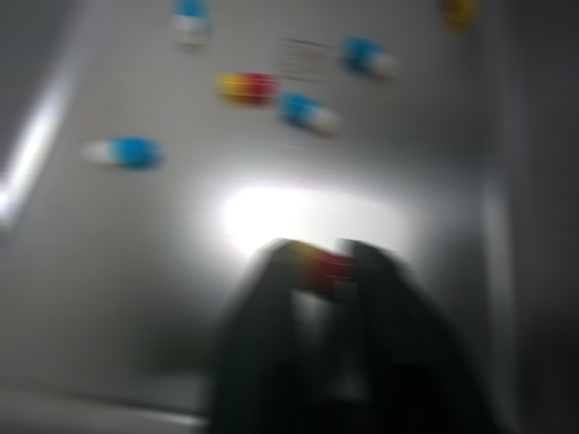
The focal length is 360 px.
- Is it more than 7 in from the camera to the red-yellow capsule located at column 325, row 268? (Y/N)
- N.
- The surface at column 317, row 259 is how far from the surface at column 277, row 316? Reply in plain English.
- Taking depth into account, the surface at column 277, row 316 and the surface at column 317, row 259 are 1.2 in apart.
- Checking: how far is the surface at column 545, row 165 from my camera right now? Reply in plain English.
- The photo places the surface at column 545, row 165 at a depth of 4.8 in.
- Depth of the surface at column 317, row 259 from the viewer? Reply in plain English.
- The camera depth at the surface at column 317, row 259 is 3.8 in.
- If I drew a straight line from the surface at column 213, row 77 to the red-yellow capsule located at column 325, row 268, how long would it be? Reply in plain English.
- A string stretched from the surface at column 213, row 77 to the red-yellow capsule located at column 325, row 268 would measure 3.3 in.
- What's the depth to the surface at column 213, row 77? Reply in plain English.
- The surface at column 213, row 77 is at a depth of 5.2 in.
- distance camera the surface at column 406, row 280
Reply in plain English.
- Relative to the camera, the surface at column 406, row 280 sits at a depth of 2.9 in.
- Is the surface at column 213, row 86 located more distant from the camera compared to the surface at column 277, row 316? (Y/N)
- Y.
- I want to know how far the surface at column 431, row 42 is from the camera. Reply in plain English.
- From where the picture was taken, the surface at column 431, row 42 is about 5.6 in away.
